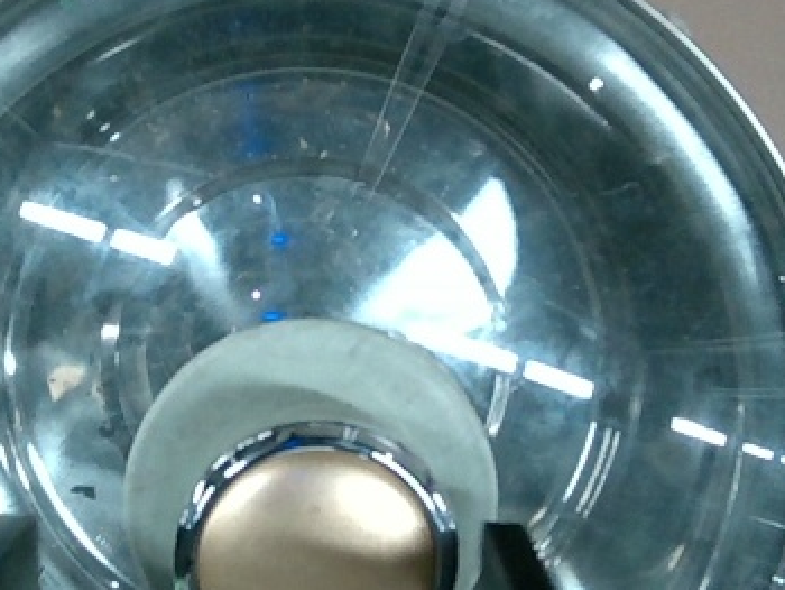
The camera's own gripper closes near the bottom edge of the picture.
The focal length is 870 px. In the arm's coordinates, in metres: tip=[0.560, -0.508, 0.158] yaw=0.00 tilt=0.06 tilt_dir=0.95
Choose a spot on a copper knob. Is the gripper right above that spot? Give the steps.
Copper knob: at (319, 555)
Where the gripper would land: (259, 578)
Error right in the image ≈ 0.010 m
Error up in the image ≈ 0.017 m
Image right, in the arm's axes = (cos(yaw), sin(yaw)) = (cos(0.00), sin(0.00)) = (1.000, 0.000)
Image up, in the arm's axes = (-sin(yaw), cos(yaw)) = (0.000, 1.000)
Move = error right × image right + error up × image up = 0.010 × (1.000, 0.000) + 0.017 × (0.000, 1.000) = (0.010, 0.017) m
New position = tip + move = (0.560, -0.508) + (0.010, 0.017) = (0.570, -0.491) m
Length of the move = √(0.010² + 0.017²) = 0.01972 m
Lined up (within 0.02 m)? 0.01972 < 0.02, so yes
